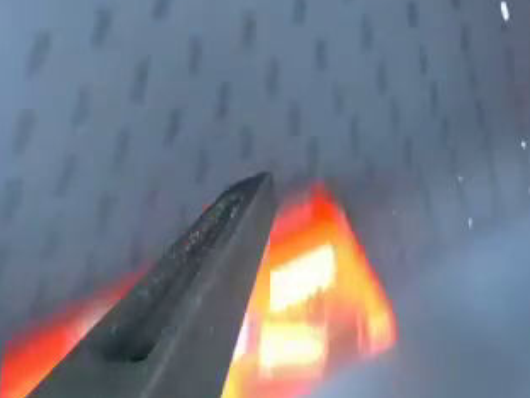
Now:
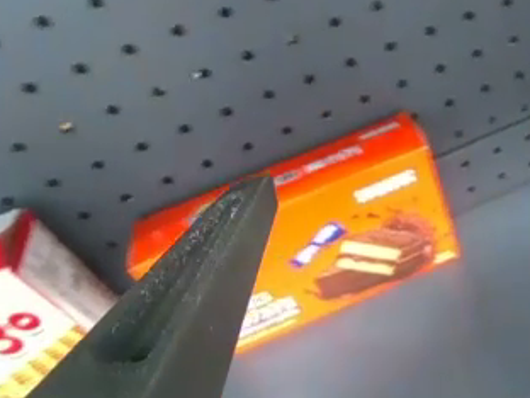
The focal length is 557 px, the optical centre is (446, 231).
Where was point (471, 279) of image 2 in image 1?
[408, 356]
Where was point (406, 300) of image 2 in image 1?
[337, 386]
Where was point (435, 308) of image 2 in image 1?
[370, 394]
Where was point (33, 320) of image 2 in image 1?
out of view
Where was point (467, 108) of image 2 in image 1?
[388, 167]
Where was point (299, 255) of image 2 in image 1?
hidden
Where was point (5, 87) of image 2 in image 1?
out of view
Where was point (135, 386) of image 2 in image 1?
on the gripper
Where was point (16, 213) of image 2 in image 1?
out of view
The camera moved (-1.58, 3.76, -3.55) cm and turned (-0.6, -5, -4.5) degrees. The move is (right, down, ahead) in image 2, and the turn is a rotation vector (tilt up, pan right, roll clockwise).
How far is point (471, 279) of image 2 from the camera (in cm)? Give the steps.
Same point in image 1: (408, 356)
Lens distortion: small
Corrected for the turn = (408, 356) rotated by (0.6, 5, 4.5) degrees = (447, 348)
Shift in y = 348 - 279 = 69 px
Pixels from centre = 348 - 231 = 117 px
Depth = (focal length * move down - pixels from centre * move ahead) / shift = (557 * 3.76 - 117 * (-3.55)) / 69 = (2094.32 - (-415.35)) / 69 = 2509.67 / 69 = 36.4 cm
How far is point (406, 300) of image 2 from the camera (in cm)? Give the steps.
Same point in image 1: (337, 386)
Lens distortion: small
Corrected for the turn = (337, 386) rotated by (0.6, 5, 4.5) degrees = (376, 371)
Shift in y = 371 - 300 = 71 px
Pixels from centre = 371 - 231 = 140 px
Depth = (focal length * move down - pixels from centre * move ahead) / shift = (557 * 3.76 - 140 * (-3.55)) / 71 = (2094.32 - (-497)) / 71 = 2591.32 / 71 = 36.5 cm
